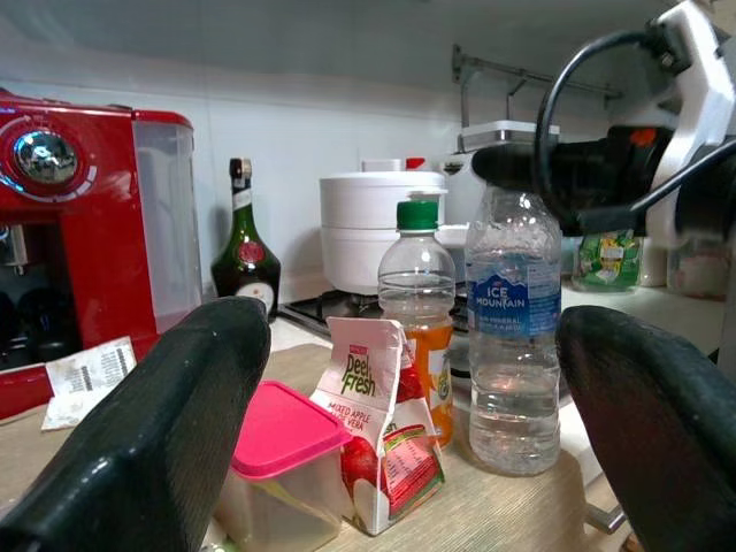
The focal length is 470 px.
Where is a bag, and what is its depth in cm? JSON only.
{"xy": [369, 385], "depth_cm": 28.0}
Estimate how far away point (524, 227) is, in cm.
28.2
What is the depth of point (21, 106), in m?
0.38
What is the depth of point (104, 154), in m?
0.43
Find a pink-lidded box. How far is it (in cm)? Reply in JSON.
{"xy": [282, 497], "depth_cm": 23.5}
